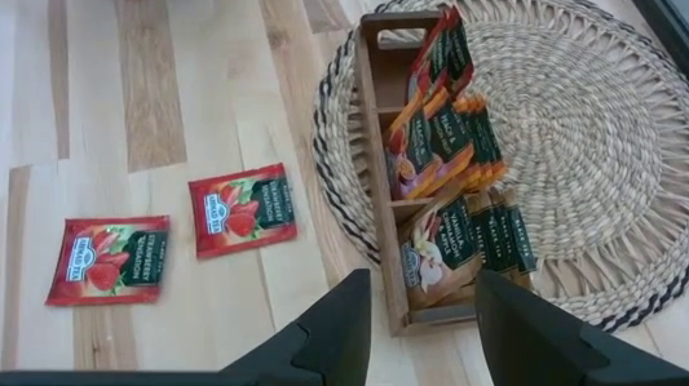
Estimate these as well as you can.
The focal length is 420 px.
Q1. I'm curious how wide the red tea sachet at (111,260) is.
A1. 75 mm

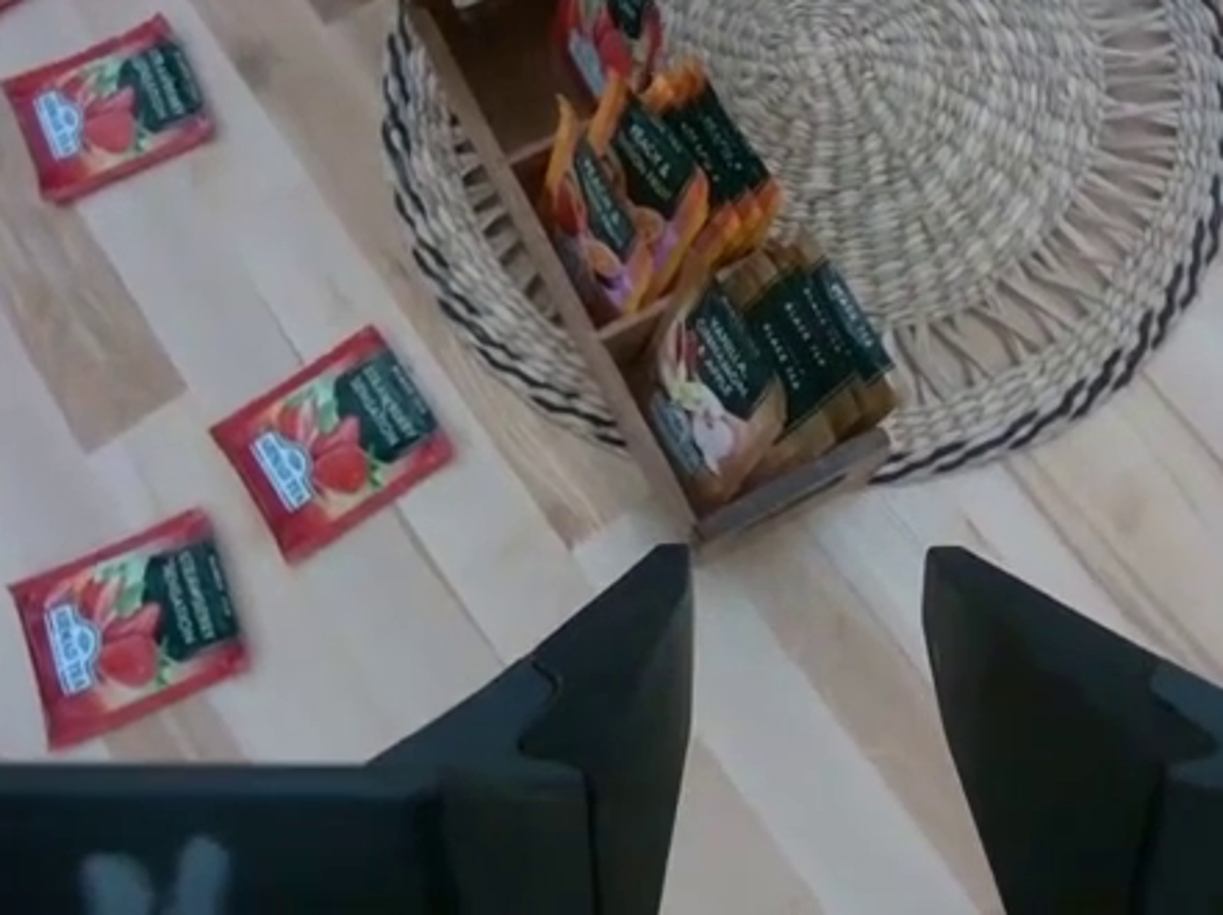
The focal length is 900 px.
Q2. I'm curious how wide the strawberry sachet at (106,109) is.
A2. 76 mm

